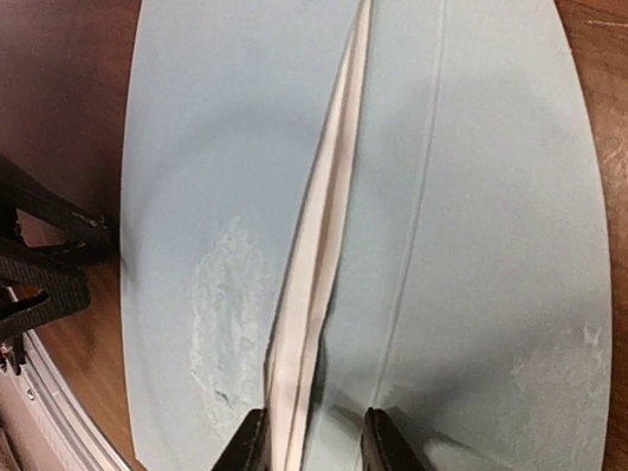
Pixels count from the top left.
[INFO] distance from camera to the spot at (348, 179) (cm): 9.0
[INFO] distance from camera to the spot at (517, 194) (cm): 7.0
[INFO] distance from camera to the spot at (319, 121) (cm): 9.2
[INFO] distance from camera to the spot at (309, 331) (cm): 9.9
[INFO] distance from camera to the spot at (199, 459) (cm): 13.9
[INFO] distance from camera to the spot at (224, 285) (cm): 11.6
